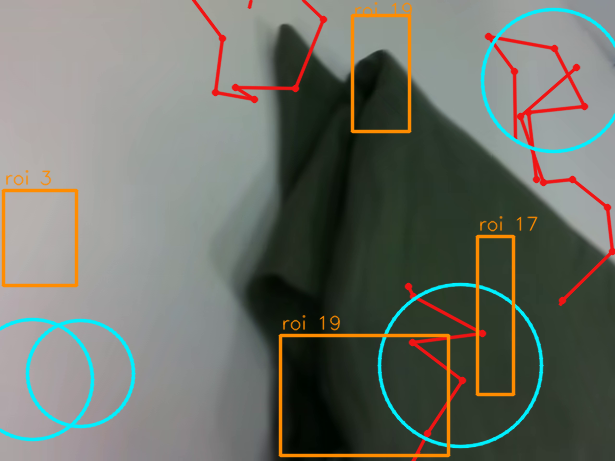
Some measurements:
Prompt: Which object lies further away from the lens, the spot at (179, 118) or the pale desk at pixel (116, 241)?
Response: the spot at (179, 118)

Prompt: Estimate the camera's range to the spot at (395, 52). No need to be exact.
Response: about 397 mm

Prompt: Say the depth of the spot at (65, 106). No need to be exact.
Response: about 190 mm

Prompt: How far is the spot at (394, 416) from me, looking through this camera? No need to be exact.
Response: about 239 mm

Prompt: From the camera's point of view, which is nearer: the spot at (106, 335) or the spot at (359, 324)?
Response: the spot at (106, 335)

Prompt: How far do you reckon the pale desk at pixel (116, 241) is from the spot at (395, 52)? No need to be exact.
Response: about 276 mm

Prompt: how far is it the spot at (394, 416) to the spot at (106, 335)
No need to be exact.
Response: about 126 mm

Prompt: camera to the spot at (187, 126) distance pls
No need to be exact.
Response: about 226 mm

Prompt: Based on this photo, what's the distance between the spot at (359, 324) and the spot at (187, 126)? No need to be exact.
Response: about 105 mm

